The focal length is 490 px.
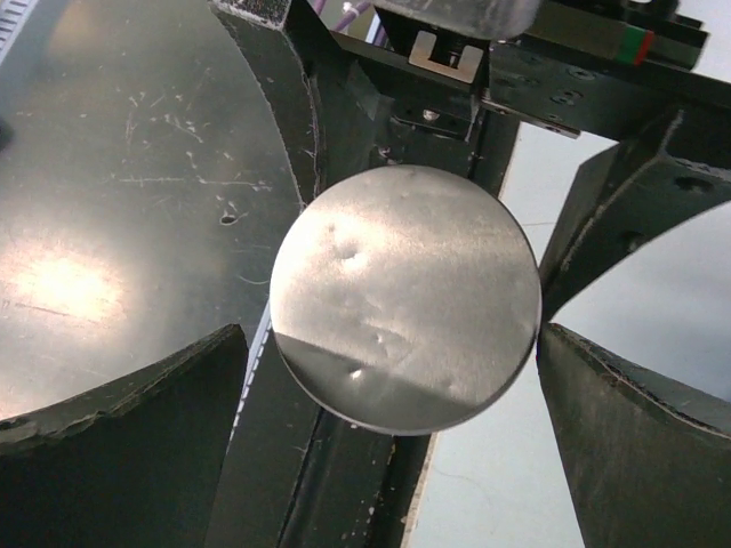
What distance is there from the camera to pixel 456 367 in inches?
5.50

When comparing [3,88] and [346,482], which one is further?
[3,88]

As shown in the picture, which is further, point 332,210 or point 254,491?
point 254,491

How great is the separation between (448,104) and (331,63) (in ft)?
0.163

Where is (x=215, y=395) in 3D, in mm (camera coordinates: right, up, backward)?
(-38, -31, -127)

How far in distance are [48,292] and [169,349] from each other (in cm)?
12.0

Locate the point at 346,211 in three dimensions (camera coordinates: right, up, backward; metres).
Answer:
(-0.006, 0.019, -0.154)

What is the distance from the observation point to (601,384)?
98mm

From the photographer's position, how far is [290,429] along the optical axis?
0.376 meters

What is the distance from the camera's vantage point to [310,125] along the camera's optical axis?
0.477 ft

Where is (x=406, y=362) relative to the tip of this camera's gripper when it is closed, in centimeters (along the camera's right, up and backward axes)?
(0.5, -0.8, 0.7)

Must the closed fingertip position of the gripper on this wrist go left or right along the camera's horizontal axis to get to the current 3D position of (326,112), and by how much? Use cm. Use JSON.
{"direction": "left", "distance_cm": 1.9}

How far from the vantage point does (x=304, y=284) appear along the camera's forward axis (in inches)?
5.98

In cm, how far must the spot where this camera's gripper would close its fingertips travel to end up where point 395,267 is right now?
2.0

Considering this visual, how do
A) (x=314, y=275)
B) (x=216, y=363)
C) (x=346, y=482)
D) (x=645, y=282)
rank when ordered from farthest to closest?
(x=645, y=282), (x=346, y=482), (x=314, y=275), (x=216, y=363)

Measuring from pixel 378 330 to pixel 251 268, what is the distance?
0.287 m

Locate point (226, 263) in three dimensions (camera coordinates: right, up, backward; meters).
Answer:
(-0.115, 0.009, -0.418)

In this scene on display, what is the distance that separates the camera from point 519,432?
367 millimetres

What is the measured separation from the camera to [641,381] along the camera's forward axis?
92mm

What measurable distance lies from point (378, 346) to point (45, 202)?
16.79 inches

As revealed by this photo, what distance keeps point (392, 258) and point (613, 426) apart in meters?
0.077

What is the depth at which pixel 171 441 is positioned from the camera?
0.341 feet

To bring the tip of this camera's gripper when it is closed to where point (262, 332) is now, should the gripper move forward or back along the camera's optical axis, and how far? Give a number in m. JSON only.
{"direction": "forward", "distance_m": 0.250}

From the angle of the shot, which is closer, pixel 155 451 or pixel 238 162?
pixel 155 451

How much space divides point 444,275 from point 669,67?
7.6 centimetres

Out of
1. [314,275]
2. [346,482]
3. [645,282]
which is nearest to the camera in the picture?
[314,275]

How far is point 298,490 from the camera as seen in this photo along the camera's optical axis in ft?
1.199
